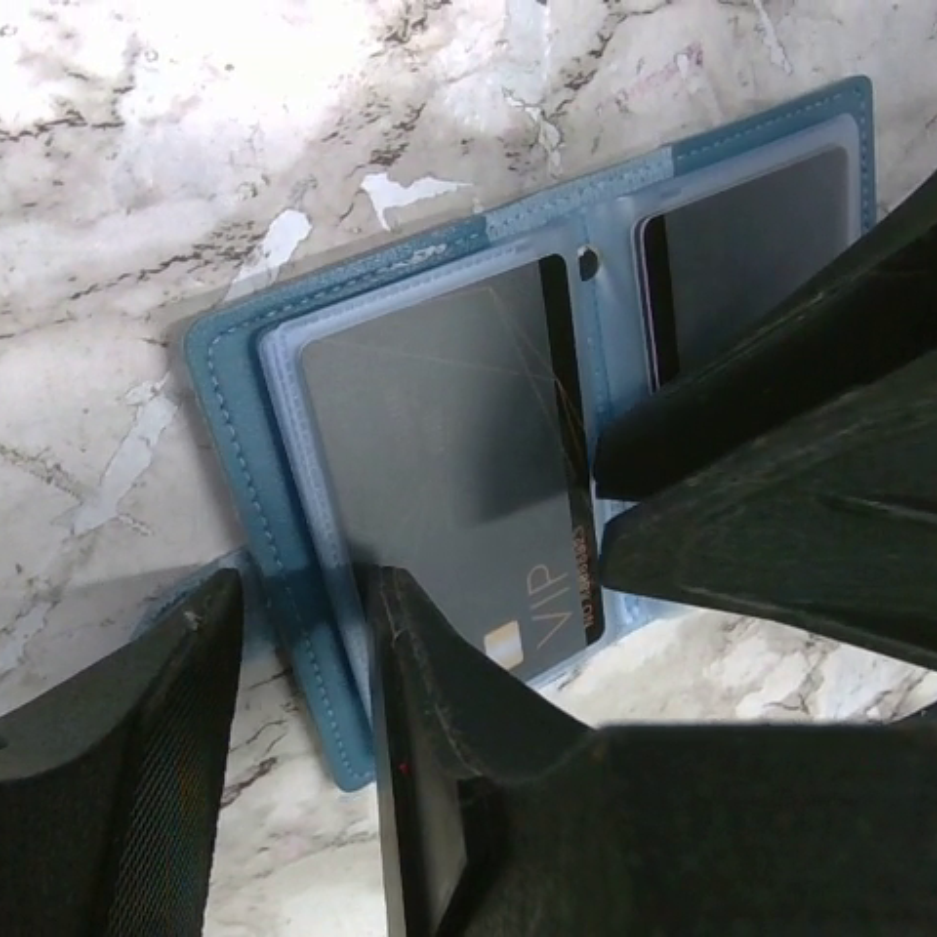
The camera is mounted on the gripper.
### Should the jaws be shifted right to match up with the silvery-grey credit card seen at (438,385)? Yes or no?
yes

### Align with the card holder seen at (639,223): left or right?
Hmm, right.

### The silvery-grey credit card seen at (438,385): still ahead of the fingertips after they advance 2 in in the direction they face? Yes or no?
no

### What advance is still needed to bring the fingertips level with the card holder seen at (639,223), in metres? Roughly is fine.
0.06 m in the pointing direction.

